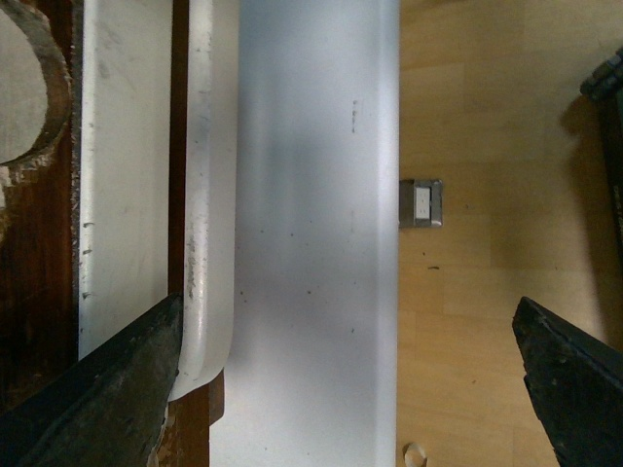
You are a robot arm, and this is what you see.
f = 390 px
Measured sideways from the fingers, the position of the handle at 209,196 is 3.7 cm left.
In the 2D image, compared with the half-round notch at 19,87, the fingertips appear lower.
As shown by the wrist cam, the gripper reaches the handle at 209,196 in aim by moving up.
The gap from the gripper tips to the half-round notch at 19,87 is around 10.0 cm.
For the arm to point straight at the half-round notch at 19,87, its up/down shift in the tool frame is 5.2 cm up.
